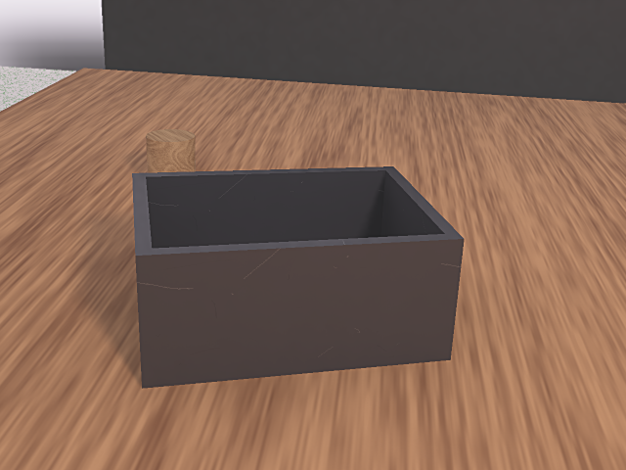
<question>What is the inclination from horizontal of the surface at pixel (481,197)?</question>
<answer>0 deg.</answer>
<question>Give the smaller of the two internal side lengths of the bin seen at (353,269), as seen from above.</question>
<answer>8 centimeters.</answer>
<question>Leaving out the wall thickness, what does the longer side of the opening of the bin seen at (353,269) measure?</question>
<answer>11 centimeters.</answer>
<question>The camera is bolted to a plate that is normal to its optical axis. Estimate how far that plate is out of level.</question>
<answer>68 deg.</answer>
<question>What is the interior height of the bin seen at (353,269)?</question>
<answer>5 centimeters.</answer>
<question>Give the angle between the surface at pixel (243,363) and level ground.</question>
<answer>90 deg.</answer>
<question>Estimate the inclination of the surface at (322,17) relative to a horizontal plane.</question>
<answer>90 deg.</answer>
